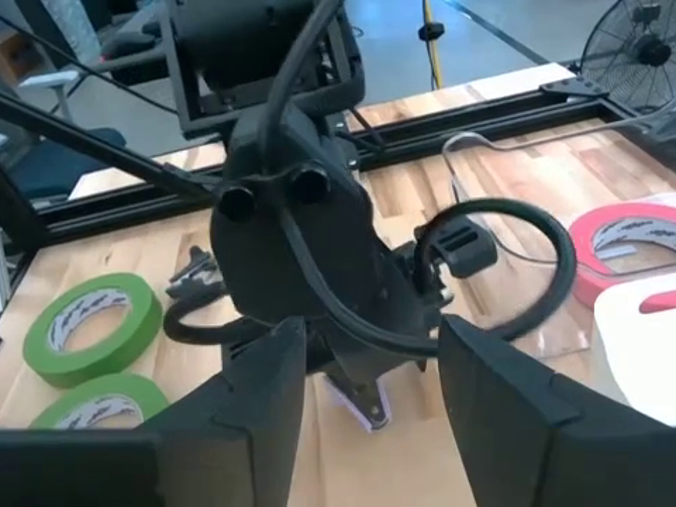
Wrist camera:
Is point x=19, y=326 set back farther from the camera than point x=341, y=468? Yes.
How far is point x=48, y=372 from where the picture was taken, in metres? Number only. 0.376
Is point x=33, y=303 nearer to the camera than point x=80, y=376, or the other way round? point x=80, y=376
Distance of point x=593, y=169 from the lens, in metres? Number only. 0.490
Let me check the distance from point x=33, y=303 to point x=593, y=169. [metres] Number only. 0.622
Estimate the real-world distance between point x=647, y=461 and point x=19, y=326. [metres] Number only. 0.556
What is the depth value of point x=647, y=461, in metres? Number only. 0.046
